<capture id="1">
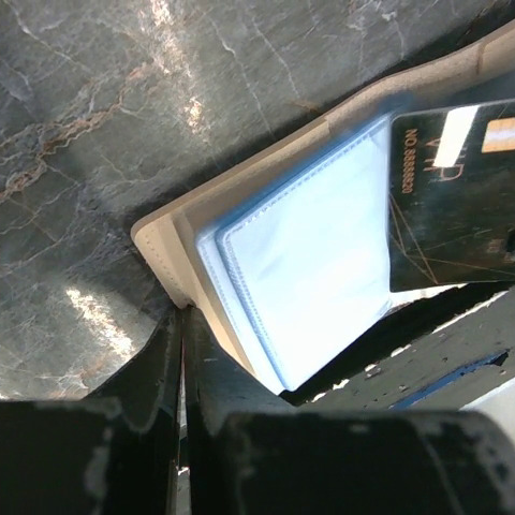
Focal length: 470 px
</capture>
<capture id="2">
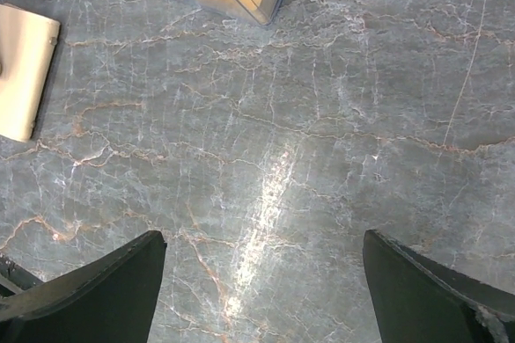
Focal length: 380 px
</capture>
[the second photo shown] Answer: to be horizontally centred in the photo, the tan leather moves right.
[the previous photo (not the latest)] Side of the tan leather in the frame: left.
